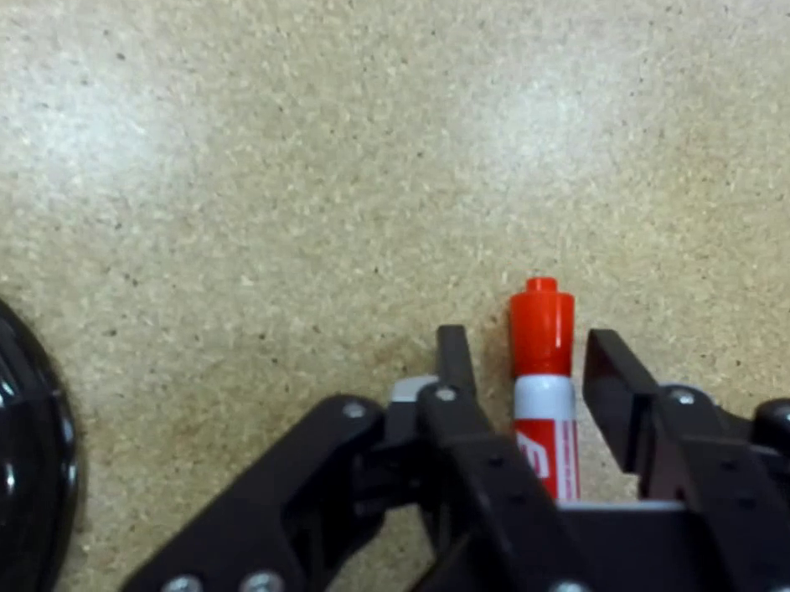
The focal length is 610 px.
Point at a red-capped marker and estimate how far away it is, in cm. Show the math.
Position in the image: (542, 306)
Opposite edges: (514, 389), (573, 388)
Size in pixels = sqrt((573 - 514)**2 + (389 - 388)**2) = 59 px
Real size ~ 1.6 cm
Distance from the camera = focal length * real size / size in pixels = 610 * 1.6 / 59 = 16.5 cm
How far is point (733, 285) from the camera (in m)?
0.213
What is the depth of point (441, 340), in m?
0.156
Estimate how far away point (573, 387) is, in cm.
18.9
